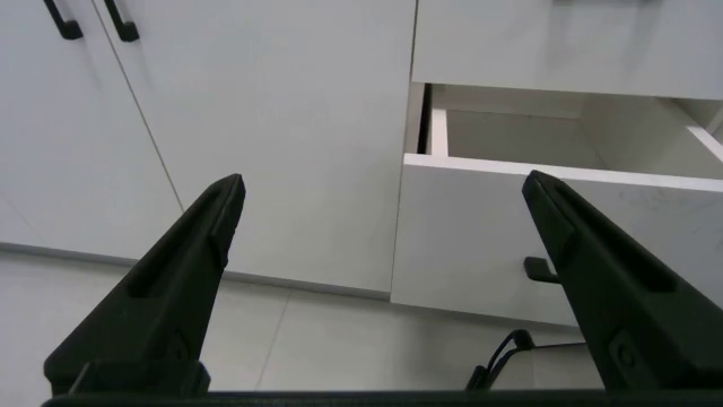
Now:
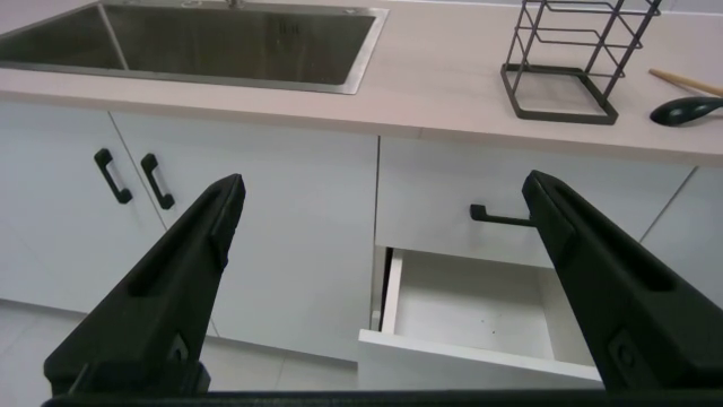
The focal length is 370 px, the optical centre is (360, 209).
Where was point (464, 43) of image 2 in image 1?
out of view
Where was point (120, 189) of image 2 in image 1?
[65, 19]
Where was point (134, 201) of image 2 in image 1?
[85, 38]
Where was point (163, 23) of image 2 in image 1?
out of view
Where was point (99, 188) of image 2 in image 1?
[39, 22]
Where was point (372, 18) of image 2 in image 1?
out of view
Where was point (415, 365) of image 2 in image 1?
[488, 203]
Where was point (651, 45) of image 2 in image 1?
out of view
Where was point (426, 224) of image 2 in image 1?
[486, 30]
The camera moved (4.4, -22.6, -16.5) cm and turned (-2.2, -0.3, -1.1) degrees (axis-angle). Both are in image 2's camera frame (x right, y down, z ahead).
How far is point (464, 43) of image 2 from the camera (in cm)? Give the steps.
Match in image 1: out of view, so can't triangulate
Estimated depth ≈ 65.9 cm
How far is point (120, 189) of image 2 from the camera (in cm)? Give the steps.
Match in image 1: (65, 19)
Lens distortion: small
Without the rotation = (65, 19) rotated by (2.2, 0.3, 1.1) degrees = (66, -4)
Shift in y = -4 - 189 = -193 px
Pixels from centre = -4 - 209 = -213 px
Depth = (focal length * move down - pixels from centre * move ahead) / shift = (370 * (-22.6) - (-213) * (-16.5)) / (-193) = (-8362 - 3514.5) / (-193) = -11876.5 / (-193) = 61.5 cm
